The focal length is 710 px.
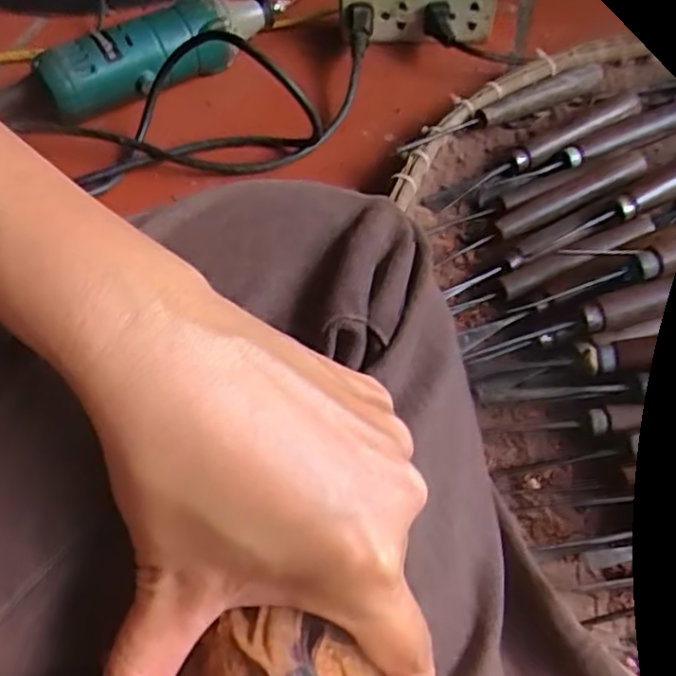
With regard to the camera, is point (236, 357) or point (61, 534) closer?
point (236, 357)

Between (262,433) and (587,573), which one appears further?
(587,573)

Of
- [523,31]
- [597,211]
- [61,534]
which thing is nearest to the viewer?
[61,534]

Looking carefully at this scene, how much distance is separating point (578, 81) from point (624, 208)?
145 mm

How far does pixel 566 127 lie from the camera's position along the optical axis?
50.6cm

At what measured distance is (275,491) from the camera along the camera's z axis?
17.5 cm

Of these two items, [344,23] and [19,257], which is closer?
[19,257]

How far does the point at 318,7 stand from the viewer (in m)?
0.610

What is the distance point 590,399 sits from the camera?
364 millimetres

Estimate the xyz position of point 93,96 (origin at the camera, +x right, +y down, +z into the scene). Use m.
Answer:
(-0.181, -0.179, 0.525)

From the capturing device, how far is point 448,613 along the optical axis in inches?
9.62

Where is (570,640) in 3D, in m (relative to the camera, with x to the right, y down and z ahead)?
(0.089, 0.116, 0.272)

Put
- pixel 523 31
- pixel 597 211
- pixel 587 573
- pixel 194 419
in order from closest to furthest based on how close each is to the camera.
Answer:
pixel 194 419, pixel 587 573, pixel 597 211, pixel 523 31

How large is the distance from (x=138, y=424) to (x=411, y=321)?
124 millimetres

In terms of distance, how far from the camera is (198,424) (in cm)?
17.4

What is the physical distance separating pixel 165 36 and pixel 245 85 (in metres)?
0.069

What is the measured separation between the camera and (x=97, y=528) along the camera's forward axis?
9.18 inches

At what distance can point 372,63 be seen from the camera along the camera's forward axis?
0.584 metres

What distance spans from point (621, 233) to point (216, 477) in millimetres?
341

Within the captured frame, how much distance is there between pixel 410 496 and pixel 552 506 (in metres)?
0.177

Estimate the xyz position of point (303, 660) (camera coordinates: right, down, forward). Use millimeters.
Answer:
(-9, 85, 187)

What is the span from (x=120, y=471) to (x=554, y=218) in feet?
1.123

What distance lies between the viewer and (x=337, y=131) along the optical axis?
540 mm
